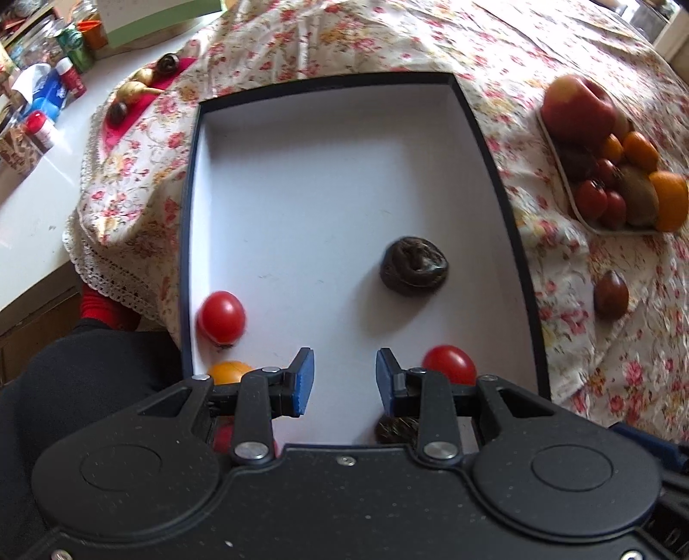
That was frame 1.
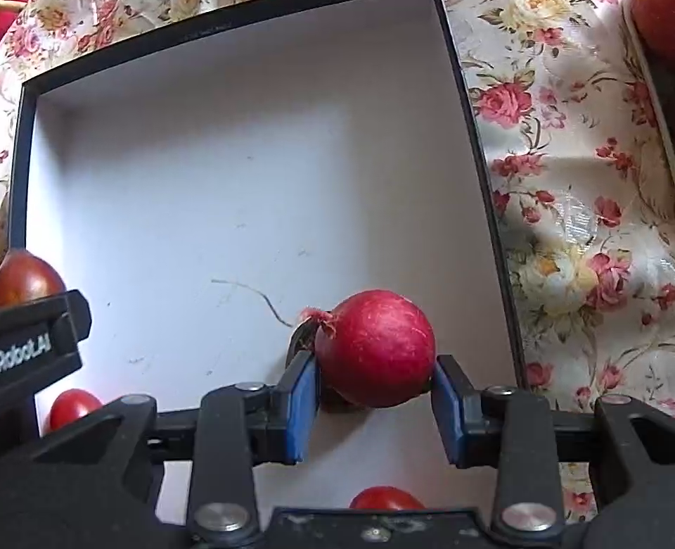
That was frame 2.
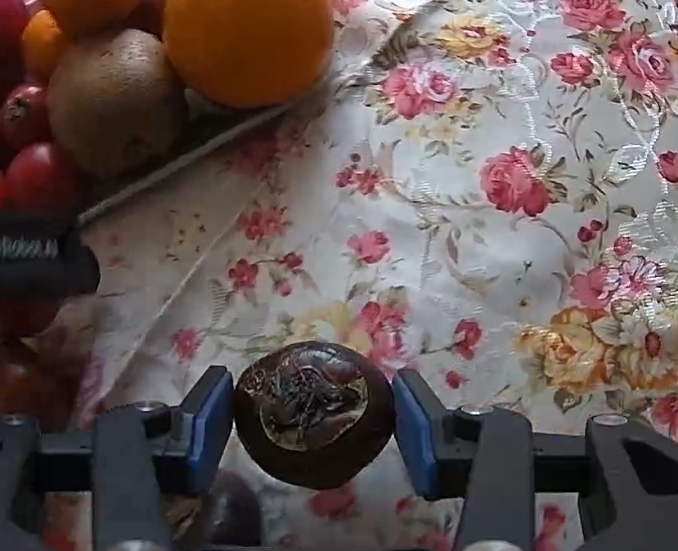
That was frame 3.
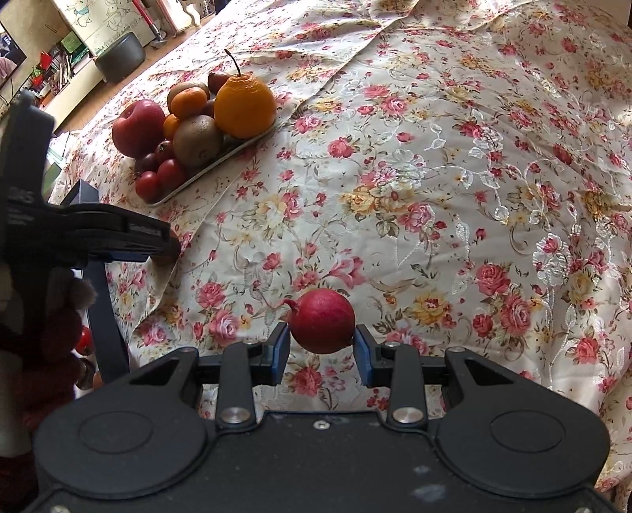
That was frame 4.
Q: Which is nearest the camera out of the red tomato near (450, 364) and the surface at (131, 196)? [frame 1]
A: the red tomato near (450, 364)
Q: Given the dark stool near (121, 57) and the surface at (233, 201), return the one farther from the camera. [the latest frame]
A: the dark stool near (121, 57)
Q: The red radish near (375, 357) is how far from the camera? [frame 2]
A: 13.0 centimeters
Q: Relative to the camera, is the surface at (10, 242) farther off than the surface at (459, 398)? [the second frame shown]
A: yep
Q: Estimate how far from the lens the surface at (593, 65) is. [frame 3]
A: 20.9 centimeters
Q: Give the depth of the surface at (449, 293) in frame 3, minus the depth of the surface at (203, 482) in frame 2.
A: 12.5 centimeters
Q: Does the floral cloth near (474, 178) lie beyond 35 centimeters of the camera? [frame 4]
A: nope
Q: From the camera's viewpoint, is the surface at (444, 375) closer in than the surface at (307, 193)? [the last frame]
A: yep
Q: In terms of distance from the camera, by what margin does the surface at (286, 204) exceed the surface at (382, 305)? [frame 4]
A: 4.3 centimeters
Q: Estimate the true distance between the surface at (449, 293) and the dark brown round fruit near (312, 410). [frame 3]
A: 8.2 centimeters
